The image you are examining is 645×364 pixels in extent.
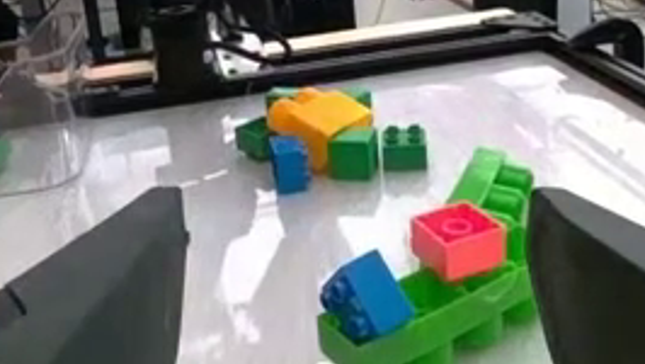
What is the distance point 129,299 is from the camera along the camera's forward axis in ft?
0.253

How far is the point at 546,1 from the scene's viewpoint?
10.309 feet

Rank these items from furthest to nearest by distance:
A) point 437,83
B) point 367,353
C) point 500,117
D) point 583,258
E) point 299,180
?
point 437,83
point 500,117
point 299,180
point 367,353
point 583,258

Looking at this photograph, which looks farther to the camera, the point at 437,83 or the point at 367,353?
the point at 437,83

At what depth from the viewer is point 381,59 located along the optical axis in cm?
78.8

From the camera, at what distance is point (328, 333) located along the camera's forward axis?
0.359m

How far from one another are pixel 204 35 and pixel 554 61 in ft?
1.126

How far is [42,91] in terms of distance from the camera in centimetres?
60.4

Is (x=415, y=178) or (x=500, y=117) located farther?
(x=500, y=117)

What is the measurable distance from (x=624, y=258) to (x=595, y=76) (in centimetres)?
68.7

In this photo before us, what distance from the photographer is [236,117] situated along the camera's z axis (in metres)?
0.715

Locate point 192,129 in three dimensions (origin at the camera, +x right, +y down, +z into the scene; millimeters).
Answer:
(-115, -47, 692)

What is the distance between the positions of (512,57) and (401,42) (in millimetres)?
120

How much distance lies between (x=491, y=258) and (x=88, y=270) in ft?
1.037

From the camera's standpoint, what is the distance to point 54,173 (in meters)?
0.613

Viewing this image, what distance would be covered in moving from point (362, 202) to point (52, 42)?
12.35 inches

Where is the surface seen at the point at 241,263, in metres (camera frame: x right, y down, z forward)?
(-0.050, 0.048, 0.486)

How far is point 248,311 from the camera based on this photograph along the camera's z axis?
44.0 centimetres

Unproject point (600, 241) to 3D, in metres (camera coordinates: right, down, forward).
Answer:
(0.030, 0.006, 0.089)

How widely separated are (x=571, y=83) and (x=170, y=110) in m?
0.369

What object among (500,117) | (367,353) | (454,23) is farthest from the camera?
(454,23)

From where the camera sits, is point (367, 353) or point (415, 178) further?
point (415, 178)

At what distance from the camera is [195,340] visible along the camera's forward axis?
419mm
